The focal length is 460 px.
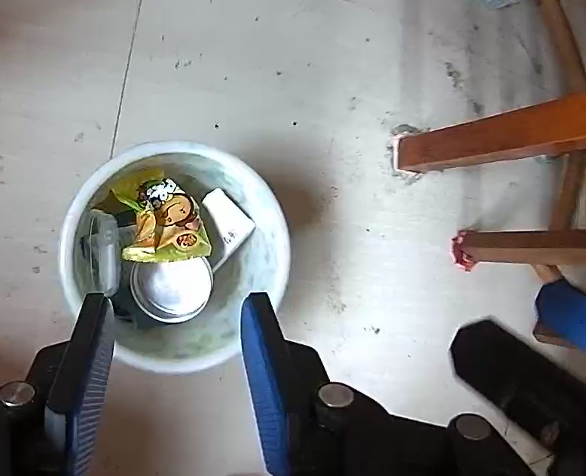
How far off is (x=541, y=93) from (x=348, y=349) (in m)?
0.65

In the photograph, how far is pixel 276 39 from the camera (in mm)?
568

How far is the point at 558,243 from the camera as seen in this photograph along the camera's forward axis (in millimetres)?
526

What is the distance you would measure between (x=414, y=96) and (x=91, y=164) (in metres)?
0.47

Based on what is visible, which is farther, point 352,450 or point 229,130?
point 229,130

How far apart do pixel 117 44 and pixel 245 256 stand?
11.66 inches

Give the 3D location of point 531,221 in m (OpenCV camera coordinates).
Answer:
(0.461, -0.019, 0.802)

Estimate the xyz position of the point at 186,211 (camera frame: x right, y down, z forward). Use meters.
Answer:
(-0.091, -0.023, 0.387)

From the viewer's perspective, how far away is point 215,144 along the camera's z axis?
536 mm

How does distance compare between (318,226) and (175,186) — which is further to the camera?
(318,226)

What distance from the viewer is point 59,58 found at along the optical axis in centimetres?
45.1

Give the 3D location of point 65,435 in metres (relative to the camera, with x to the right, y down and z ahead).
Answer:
(-0.037, 0.036, 0.068)

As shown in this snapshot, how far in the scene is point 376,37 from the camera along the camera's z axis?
2.092 ft

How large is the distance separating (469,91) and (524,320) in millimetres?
430

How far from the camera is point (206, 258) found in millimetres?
404

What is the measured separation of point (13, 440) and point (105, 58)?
1.666 feet

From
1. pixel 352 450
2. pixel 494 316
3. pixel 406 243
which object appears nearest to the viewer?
pixel 352 450

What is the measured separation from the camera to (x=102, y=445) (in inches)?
19.21

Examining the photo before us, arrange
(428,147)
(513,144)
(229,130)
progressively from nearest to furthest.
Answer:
(513,144), (229,130), (428,147)

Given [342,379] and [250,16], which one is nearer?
[250,16]

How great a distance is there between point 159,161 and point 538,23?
913 mm

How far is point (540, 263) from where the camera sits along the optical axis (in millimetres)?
572

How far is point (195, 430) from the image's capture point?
538mm
